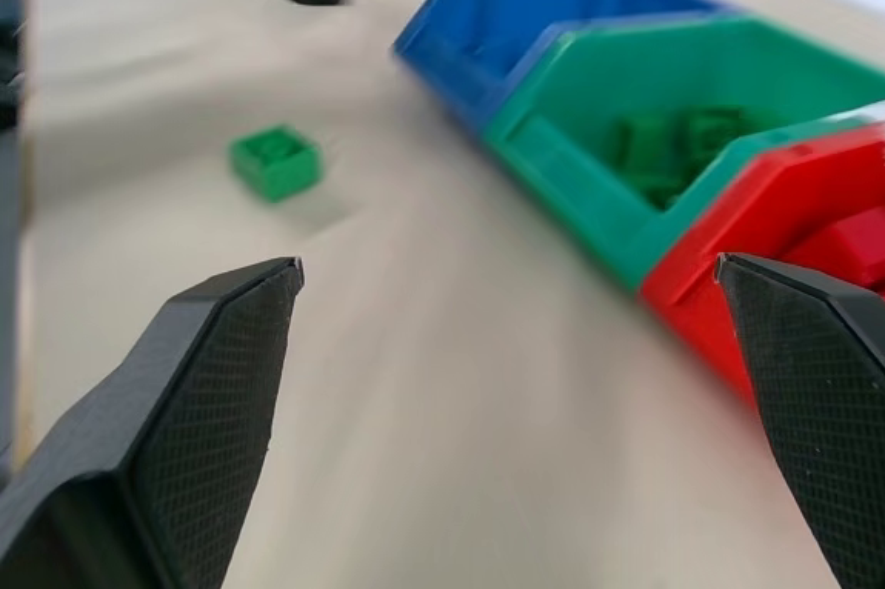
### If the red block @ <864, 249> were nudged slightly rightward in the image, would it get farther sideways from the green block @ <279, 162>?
yes

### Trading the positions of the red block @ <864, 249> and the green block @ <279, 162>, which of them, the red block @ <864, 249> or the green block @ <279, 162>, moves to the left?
the red block

